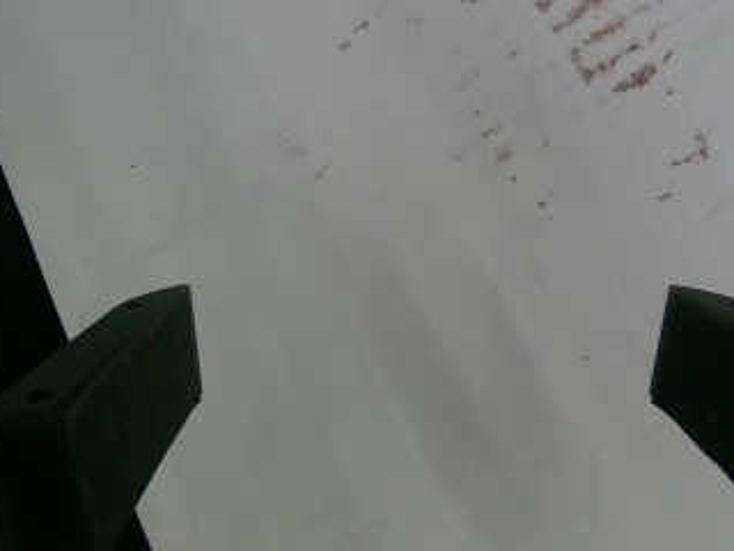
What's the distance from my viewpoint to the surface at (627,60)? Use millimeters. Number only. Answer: 177
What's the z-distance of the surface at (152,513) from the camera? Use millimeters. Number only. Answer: 190
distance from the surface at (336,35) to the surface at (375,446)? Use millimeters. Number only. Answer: 158
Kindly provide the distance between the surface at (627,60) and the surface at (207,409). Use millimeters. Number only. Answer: 202
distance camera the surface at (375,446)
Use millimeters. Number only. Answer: 178
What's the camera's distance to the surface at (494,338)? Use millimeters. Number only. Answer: 175
